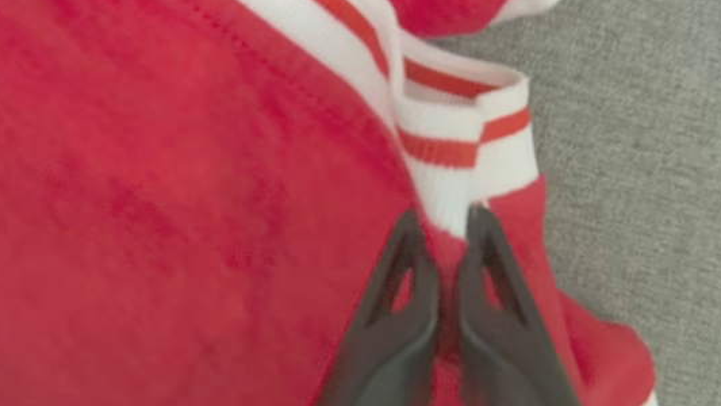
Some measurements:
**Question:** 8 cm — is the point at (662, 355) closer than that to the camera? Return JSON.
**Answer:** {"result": false}

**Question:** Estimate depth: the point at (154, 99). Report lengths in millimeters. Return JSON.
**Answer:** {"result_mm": 123}

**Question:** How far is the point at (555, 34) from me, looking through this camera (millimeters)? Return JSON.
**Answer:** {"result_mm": 132}

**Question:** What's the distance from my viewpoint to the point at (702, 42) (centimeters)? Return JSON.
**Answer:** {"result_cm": 13}

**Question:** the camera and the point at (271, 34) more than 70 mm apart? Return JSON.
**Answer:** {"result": true}

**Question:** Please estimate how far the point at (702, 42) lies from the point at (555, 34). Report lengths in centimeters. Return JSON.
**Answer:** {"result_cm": 3}

